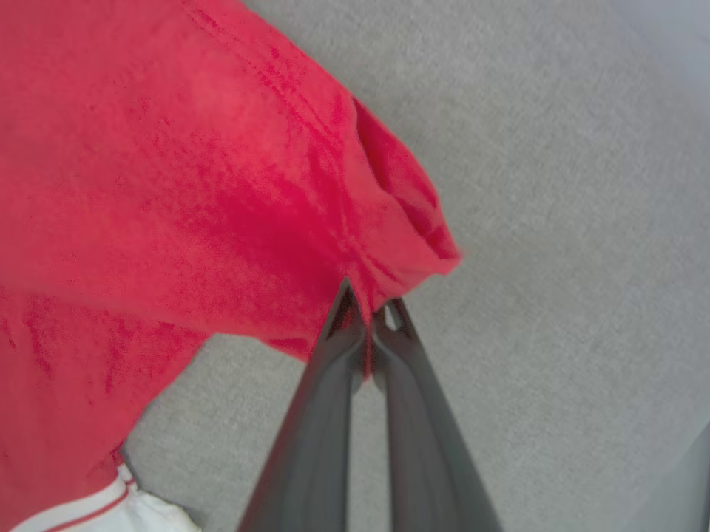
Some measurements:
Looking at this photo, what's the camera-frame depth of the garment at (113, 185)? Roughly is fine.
16 cm
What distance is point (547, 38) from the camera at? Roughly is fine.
19 cm
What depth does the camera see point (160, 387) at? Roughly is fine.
19 cm
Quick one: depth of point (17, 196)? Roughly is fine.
16 cm
